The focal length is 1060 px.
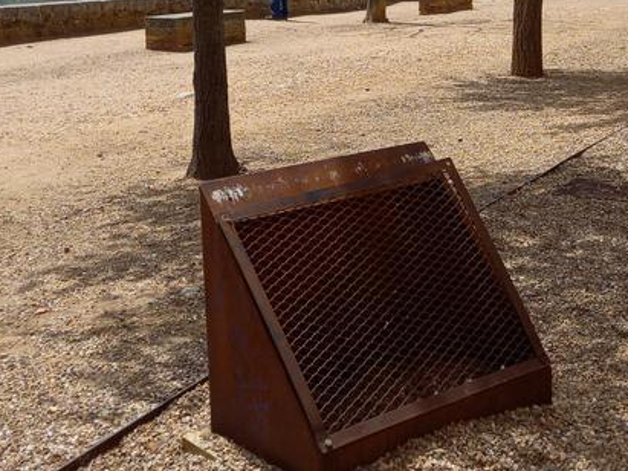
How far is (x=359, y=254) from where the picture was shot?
358cm

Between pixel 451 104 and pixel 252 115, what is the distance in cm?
200

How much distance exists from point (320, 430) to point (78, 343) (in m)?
1.91

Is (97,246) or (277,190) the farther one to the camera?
(97,246)

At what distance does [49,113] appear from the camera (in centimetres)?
1130

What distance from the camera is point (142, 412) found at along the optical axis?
3.96m

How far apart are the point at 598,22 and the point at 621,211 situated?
43.1 ft

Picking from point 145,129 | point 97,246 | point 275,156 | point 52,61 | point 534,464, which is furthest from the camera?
point 52,61

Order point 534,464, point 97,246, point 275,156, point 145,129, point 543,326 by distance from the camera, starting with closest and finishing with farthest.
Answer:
point 534,464 → point 543,326 → point 97,246 → point 275,156 → point 145,129

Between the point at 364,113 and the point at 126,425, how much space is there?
6.89 metres

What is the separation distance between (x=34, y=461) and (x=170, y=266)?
2.20m

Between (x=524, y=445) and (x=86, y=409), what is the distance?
1.67 meters

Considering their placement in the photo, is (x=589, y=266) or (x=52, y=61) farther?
(x=52, y=61)

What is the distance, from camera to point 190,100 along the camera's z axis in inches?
464

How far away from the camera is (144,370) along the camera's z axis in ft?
14.5

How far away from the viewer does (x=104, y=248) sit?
6284 millimetres

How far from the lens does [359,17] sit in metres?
21.5

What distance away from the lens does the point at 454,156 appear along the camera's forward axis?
26.8ft

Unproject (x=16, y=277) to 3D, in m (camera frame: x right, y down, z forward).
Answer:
(-1.59, 0.22, 5.89)

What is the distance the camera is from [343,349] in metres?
3.39

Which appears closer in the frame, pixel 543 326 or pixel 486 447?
pixel 486 447

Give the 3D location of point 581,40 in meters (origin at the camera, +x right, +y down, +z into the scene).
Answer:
(4.03, -2.95, 15.57)

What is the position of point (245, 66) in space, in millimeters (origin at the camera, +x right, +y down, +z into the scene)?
(-904, -2248, 14182)
